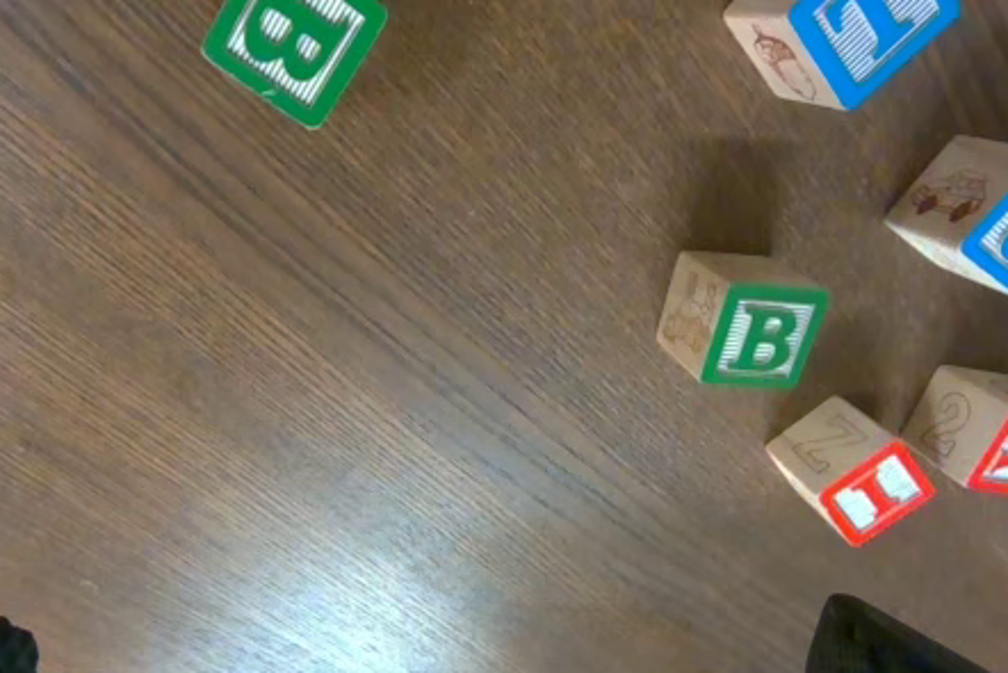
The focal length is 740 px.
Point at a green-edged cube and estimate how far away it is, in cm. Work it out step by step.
Pixel: (746, 309)
Opposite edges: (666, 300), (813, 342)
Size in pixels = √((813 − 666)² + (342 − 300)²) = 153 px
Actual size ≈ 4.1 cm
Depth = focal length × actual size / size in pixels = 740 × 4.1 / 153 = 19.8 cm
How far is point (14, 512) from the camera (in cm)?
23.9
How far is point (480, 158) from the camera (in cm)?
20.2
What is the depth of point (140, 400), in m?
0.225
